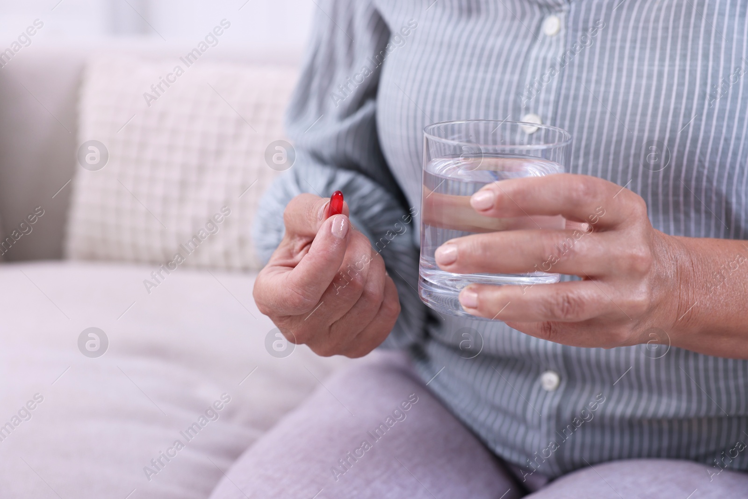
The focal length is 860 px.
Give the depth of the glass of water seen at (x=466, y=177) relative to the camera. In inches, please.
It's roughly 18.9 inches from the lens.
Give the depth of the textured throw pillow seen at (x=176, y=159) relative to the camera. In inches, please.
It's roughly 44.1 inches from the lens.
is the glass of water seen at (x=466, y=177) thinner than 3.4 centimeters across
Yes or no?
no
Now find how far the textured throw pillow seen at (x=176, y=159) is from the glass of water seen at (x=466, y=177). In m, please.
About 0.714 meters, straight-line.
